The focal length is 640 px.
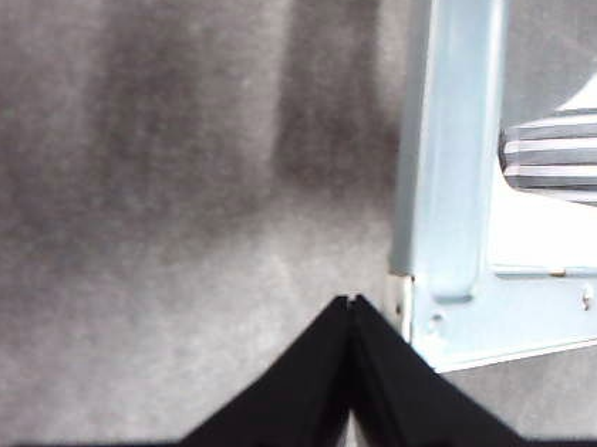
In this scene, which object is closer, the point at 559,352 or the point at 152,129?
the point at 152,129

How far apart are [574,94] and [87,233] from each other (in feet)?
0.673

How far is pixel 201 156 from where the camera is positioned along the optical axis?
0.148 metres

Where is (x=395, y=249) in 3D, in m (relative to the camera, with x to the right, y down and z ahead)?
(0.021, 0.006, 0.139)

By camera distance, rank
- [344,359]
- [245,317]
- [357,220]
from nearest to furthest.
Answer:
[344,359]
[245,317]
[357,220]

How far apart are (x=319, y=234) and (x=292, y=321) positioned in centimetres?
2.4

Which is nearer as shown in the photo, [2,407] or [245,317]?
[2,407]

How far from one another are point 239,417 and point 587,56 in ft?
0.780

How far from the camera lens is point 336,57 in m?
0.174

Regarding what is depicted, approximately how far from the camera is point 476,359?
154 mm

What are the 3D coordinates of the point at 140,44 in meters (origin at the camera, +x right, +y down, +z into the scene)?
(-0.033, -0.037, 0.136)

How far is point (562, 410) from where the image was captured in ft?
0.966

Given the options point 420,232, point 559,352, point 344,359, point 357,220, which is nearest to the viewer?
point 344,359

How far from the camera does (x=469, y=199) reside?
15.1cm

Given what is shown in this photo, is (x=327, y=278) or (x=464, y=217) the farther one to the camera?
(x=327, y=278)

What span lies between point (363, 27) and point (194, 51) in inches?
2.26

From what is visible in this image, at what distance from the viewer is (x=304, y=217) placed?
172 mm

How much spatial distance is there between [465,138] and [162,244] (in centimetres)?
7.3

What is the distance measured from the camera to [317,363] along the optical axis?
101mm

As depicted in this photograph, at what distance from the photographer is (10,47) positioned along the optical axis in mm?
119

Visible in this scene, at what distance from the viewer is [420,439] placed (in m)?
0.079

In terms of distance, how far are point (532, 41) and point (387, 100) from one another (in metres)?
0.080

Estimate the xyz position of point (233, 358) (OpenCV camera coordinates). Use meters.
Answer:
(-0.016, 0.033, 0.161)
